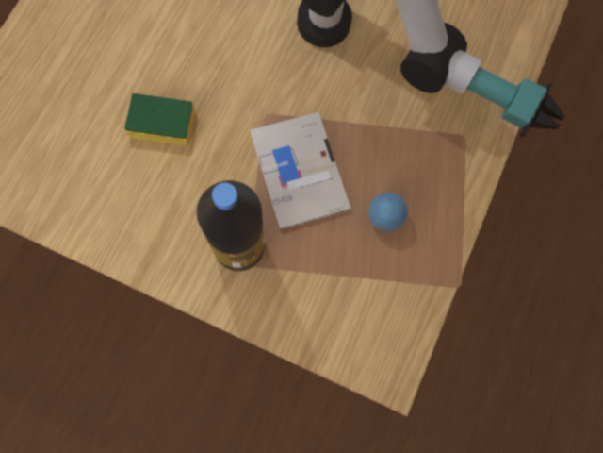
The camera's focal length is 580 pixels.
- less depth (the book at 300,170 vs the bottle at 233,224): The bottle.
- depth of the ball at 388,211: 97.2cm.
- camera-to-point 357,3 distance: 113.7cm.
- point 536,119 z-depth: 93.9cm.
